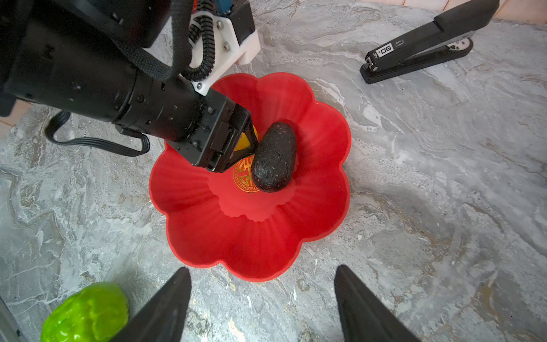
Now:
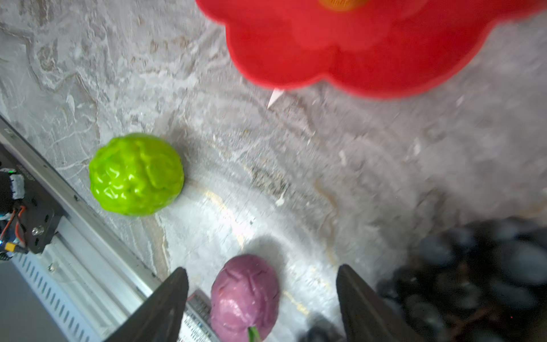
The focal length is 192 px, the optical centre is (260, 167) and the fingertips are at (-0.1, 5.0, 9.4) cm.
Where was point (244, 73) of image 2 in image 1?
[174, 253]
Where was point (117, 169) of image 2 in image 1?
[66, 332]
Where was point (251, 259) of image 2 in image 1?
out of view
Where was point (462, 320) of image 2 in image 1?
out of view
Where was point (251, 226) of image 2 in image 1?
out of view
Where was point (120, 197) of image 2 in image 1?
out of view
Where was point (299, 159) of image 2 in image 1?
[220, 301]
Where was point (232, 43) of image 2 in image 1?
[170, 229]
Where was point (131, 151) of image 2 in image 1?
[82, 312]
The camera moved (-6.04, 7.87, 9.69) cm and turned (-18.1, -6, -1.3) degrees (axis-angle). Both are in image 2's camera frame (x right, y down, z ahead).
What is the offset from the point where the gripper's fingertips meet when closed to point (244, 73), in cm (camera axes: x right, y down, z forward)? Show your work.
Same point in image 1: (174, 253)
Lens distortion: small, but non-square pixels can throw off triangulation
Depth ~ 13.9 cm
Right of the camera ~ -1.2 cm
Down from the camera ~ -6.4 cm
From the fingertips = (right, down, depth) - fingertips = (-1.2, -6.4, 13.9) - (-0.1, 5.0, 9.4) = (-1.1, -11.4, 4.5) cm
Between the fingers? no
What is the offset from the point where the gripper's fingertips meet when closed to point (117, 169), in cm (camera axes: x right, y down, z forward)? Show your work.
Same point in image 1: (66, 332)
Lens distortion: small, but non-square pixels can throw off triangulation
Depth ~ 14.9 cm
Right of the camera = (x - centre x) * depth / focal length = (117 - 260) * 14.9 / 192 = -11.1 cm
Down from the camera = (y - centre y) * depth / focal length = (169 - 167) * 14.9 / 192 = 0.2 cm
From the fingertips = (right, down, depth) - fingertips = (-11.1, 0.2, 14.9) - (-0.1, 5.0, 9.4) = (-11.0, -4.8, 5.5) cm
Between the fingers? no
